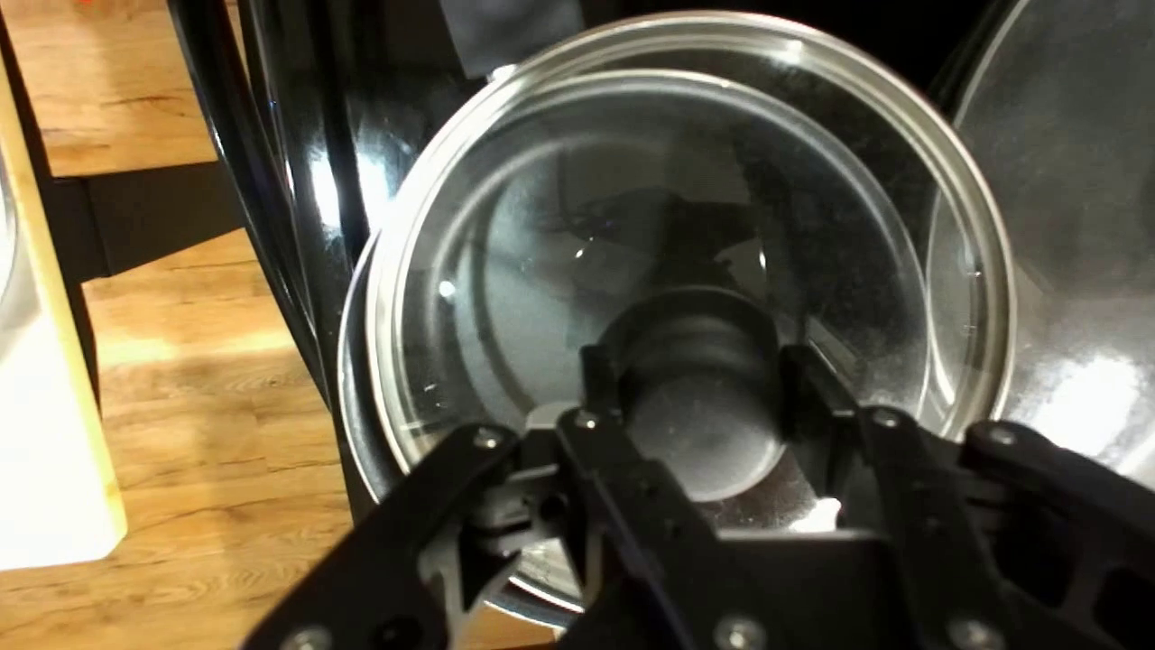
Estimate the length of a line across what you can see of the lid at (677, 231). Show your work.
Actual size ~ 18.5 cm
Edge pixels: (374, 250), (994, 213)
Apparent size = sqrt((994 - 374)**2 + (250 - 213)**2) = 621 px
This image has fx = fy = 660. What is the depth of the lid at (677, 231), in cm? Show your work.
Depth = focal length * actual size / apparent size = 660 * 18.5 / 621 = 19.7 cm
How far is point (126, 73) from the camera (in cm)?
105.7
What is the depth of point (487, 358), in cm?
21.8
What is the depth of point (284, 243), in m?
0.355
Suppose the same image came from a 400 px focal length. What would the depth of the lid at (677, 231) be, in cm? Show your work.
Depth = focal length * actual size / apparent size = 400 * 18.5 / 621 = 11.9 cm
